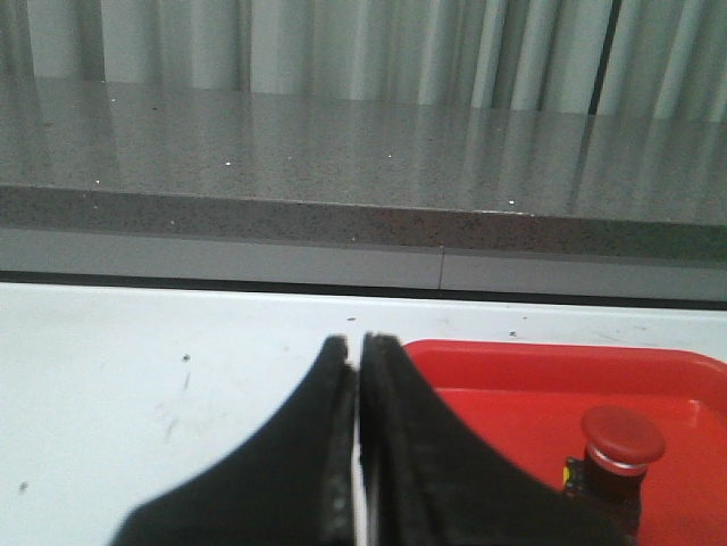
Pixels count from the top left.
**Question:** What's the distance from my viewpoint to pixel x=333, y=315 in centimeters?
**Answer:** 51.5 centimeters.

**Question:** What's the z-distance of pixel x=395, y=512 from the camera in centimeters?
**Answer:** 7.2 centimeters.

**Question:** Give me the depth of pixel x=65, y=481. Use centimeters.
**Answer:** 32.2 centimeters.

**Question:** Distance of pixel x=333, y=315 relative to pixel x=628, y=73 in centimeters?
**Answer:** 87.7 centimeters.

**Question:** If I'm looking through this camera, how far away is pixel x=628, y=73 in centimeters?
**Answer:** 108.2 centimeters.

